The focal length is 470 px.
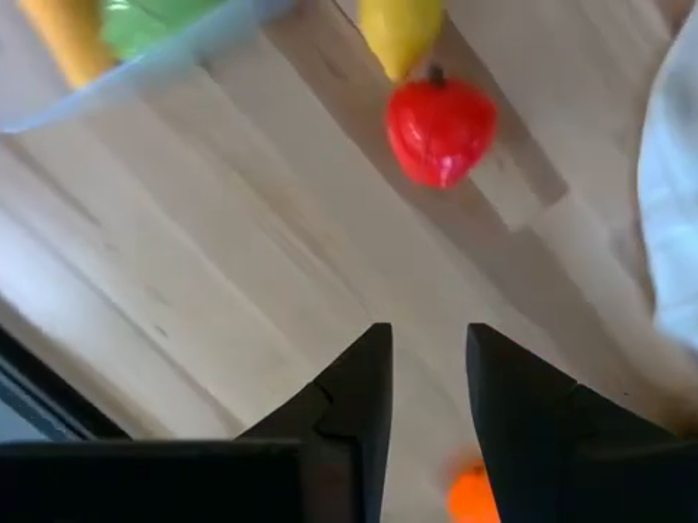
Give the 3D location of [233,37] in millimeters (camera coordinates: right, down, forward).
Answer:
(-68, -133, 286)

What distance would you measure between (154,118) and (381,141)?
0.147m

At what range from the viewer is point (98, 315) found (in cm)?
37.9

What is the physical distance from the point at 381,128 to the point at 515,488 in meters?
0.244

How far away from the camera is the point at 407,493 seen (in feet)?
1.267

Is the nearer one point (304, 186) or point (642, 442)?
point (642, 442)

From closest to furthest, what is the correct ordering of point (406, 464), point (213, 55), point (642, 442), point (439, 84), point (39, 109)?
point (642, 442) < point (439, 84) < point (213, 55) < point (39, 109) < point (406, 464)

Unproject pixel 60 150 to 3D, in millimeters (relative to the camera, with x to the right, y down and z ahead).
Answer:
(-193, -75, 335)

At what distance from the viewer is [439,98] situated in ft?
0.778

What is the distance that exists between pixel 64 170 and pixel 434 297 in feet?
0.876

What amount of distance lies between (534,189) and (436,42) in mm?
104

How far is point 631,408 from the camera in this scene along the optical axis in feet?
1.047

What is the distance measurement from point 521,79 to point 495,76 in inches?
0.59

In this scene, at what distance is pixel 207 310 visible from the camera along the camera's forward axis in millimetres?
359

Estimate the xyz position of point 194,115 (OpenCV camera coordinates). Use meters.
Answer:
(-0.097, -0.092, 0.308)

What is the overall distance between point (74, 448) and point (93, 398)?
1.418 ft

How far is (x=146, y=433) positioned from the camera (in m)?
0.414

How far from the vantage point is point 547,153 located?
0.893ft

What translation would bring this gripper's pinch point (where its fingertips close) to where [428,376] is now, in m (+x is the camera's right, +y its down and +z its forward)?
(0.038, 0.065, 0.235)

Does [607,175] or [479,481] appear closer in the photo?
[607,175]

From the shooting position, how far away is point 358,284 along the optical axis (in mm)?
327

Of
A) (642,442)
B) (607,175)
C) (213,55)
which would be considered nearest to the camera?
(642,442)

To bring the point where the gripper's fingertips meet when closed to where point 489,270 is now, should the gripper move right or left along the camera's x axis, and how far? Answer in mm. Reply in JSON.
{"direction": "right", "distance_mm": 72}

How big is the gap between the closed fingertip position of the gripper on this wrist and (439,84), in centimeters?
17.5

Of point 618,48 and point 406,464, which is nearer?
point 618,48

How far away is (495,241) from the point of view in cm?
29.8

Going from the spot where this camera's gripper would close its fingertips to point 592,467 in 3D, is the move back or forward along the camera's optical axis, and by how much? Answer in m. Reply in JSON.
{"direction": "back", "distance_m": 0.058}
